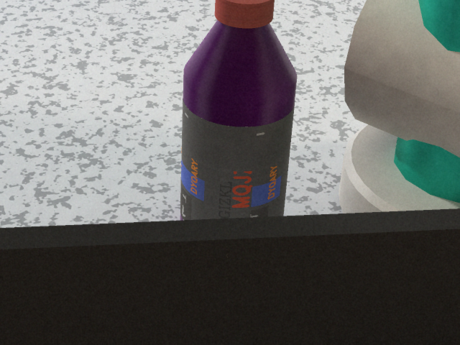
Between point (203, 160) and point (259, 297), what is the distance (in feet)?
0.71

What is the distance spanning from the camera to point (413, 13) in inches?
19.61

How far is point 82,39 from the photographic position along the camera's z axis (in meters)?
0.76

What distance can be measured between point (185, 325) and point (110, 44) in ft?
1.61

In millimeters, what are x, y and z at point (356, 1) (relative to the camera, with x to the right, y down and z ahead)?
(114, -154, 847)

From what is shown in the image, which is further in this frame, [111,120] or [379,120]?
[111,120]

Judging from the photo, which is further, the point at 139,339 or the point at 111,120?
the point at 111,120

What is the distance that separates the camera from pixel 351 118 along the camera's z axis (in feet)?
2.21

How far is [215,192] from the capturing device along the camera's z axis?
50.8 centimetres

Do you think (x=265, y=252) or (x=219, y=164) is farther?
(x=219, y=164)

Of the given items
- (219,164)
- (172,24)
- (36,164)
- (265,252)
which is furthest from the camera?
(172,24)

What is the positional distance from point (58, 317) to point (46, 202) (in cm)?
29.6

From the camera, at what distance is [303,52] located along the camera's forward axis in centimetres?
75.7

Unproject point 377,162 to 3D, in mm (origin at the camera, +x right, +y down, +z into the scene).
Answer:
(88, -6, 563)

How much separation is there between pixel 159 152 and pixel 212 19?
0.702 feet

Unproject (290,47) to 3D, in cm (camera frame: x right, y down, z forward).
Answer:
(4.9, -10.1, 76.3)

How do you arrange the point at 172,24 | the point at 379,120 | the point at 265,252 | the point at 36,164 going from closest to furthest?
the point at 265,252 < the point at 379,120 < the point at 36,164 < the point at 172,24

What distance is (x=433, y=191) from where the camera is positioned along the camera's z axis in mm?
536

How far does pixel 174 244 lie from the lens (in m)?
0.27

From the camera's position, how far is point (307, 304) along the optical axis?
295 millimetres

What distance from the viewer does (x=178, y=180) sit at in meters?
0.60

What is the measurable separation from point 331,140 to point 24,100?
0.22 meters

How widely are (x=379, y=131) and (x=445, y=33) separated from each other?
0.12 m
